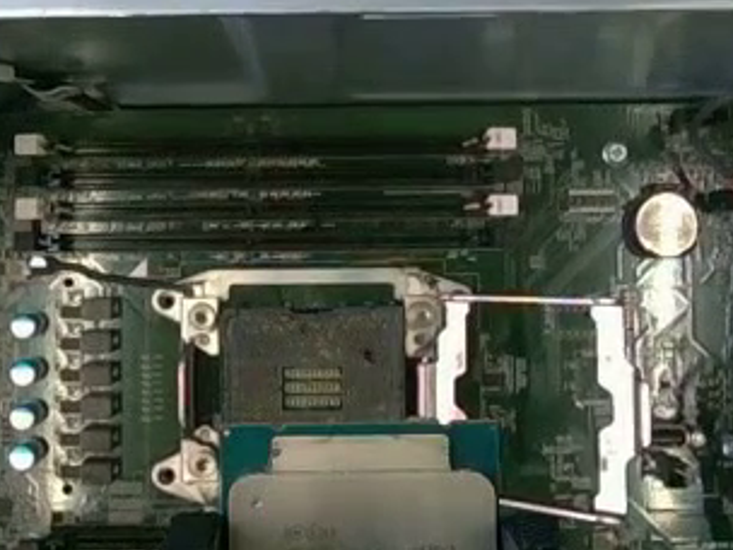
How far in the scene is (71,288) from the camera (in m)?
0.307

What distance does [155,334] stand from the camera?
30.8 centimetres

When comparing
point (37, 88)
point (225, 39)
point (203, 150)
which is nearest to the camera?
point (225, 39)

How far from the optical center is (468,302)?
0.311m

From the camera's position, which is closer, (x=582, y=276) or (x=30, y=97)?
(x=30, y=97)

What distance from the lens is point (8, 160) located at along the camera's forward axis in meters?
0.305

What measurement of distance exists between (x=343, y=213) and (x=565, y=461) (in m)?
0.106

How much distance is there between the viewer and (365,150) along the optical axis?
12.18 inches

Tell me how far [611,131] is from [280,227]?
11.2cm

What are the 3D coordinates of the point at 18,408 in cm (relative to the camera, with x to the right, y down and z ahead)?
(-11.0, 4.2, 29.9)

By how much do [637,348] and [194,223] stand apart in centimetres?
14.9

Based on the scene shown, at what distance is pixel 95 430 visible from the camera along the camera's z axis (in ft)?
0.991

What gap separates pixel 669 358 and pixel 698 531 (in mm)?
55

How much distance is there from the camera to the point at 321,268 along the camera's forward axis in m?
0.310

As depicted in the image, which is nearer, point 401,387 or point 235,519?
point 235,519

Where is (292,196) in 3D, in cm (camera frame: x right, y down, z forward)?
(-2.4, -2.6, 30.9)

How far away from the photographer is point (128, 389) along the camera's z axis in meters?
0.308

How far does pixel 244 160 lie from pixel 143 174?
33 mm

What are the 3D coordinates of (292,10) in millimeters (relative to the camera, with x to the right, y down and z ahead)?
(-13, -46, 162)

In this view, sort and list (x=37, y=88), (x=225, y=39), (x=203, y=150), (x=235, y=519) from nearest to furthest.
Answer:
(x=235, y=519) → (x=225, y=39) → (x=37, y=88) → (x=203, y=150)

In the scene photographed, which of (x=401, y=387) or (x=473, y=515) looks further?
(x=401, y=387)

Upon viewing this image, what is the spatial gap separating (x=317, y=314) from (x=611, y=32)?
0.438ft

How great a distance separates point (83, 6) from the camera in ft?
0.524
